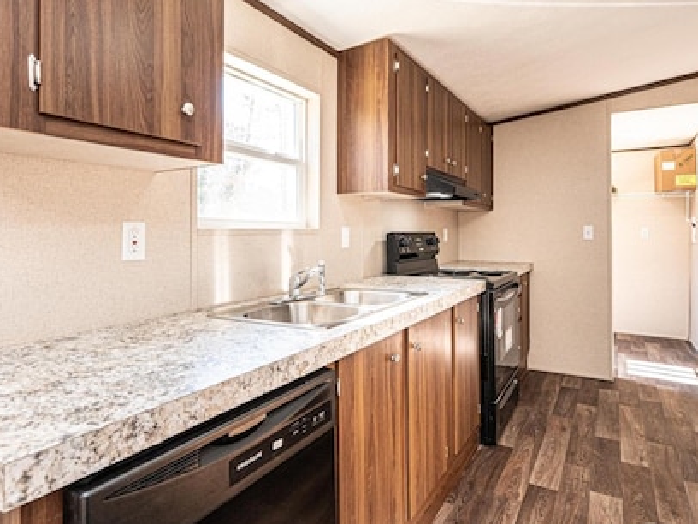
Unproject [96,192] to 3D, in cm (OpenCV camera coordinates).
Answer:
(-74, -21, 127)

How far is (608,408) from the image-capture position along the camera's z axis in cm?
319

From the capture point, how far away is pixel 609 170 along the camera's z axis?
3.66m

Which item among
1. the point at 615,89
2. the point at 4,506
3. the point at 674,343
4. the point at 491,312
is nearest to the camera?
the point at 4,506

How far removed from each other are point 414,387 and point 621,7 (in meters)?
2.07

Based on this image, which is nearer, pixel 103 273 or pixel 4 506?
pixel 4 506

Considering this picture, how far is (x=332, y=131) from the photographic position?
235 cm

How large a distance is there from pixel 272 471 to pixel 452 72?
103 inches

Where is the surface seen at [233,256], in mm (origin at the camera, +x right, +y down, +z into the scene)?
(-462, -31, 1758)

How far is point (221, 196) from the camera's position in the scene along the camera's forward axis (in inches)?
71.6

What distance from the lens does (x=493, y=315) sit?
8.71 feet

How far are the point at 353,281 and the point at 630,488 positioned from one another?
5.42 feet

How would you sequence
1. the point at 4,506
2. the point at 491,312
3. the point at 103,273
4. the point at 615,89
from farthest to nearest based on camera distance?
the point at 615,89 → the point at 491,312 → the point at 103,273 → the point at 4,506

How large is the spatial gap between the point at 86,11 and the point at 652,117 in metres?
4.24

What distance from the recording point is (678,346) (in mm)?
4632

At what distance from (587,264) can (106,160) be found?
12.3 feet

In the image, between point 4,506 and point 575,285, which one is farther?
point 575,285

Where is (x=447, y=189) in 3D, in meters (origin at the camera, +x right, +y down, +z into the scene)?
(0.63, -0.48, 2.84)

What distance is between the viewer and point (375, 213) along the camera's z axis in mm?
2753

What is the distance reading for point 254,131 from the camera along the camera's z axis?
6.52ft

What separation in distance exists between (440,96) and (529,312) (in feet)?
7.06

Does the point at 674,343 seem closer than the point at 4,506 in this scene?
No

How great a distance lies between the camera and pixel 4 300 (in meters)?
1.08
